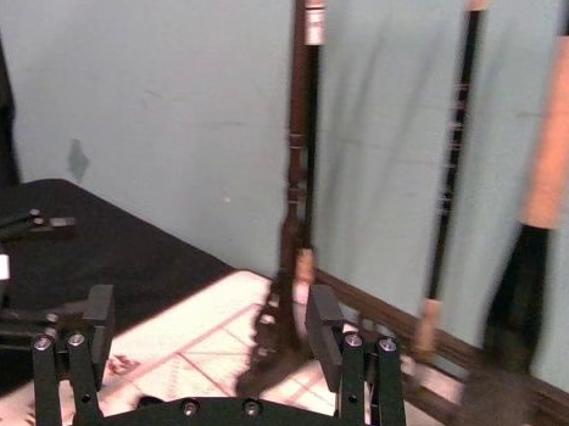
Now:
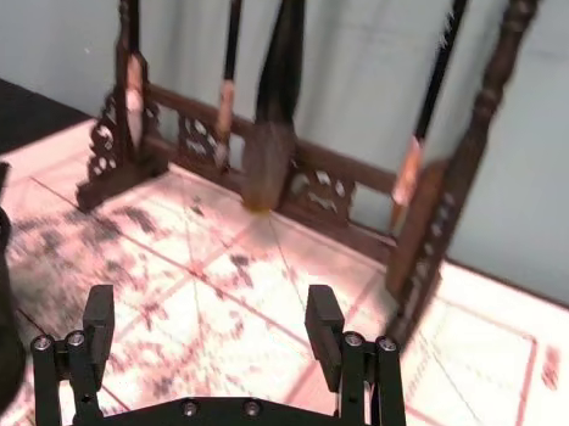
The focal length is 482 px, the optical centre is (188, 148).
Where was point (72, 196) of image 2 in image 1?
[227, 385]
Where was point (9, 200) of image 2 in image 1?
[158, 381]
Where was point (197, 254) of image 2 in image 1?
out of view
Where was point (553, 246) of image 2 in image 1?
out of view
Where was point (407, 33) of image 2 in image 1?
out of view
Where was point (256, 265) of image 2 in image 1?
out of view
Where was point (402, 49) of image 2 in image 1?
out of view
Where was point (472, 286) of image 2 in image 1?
out of view
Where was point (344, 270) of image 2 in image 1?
out of view
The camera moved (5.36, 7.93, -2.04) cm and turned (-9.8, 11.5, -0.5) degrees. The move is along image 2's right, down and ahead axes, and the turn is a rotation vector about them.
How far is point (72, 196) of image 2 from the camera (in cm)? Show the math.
Match in image 1: (227, 385)
Lens distortion: small
Without the rotation = (227, 385) rotated by (9.8, -11.5, 0.5) degrees = (129, 290)
Parallax in y = 290 - 196 = 94 px
Pixels from centre = 290 - 148 = 142 px
Depth = (focal length * move down - pixels from centre * move ahead) / parallax = (482 * 7.93 - 142 * (-2.04)) / 94 = (3822.26 - (-289.68)) / 94 = 4111.94 / 94 = 43.7 cm
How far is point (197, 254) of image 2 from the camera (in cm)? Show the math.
Match in image 1: out of view, so can't triangulate
Estimated depth ≈ 37.8 cm
